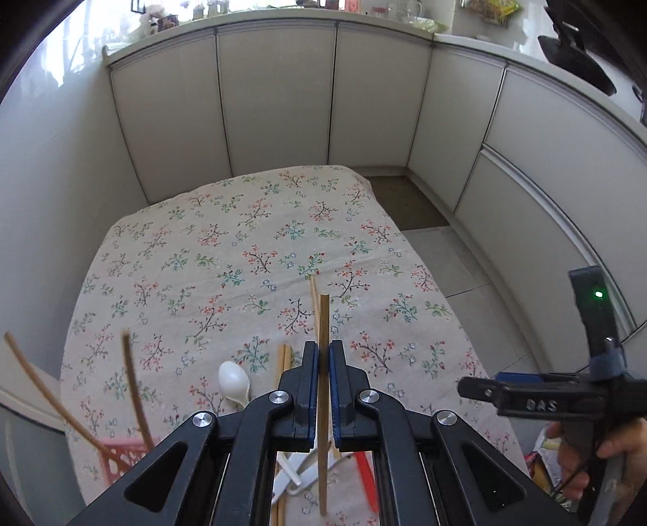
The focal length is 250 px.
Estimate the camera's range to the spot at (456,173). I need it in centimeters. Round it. 77
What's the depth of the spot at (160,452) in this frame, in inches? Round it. 2
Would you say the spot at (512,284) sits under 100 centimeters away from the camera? Yes.
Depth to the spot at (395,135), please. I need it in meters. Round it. 0.92
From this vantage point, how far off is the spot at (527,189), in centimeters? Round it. 49
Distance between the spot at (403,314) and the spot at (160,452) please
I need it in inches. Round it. 12
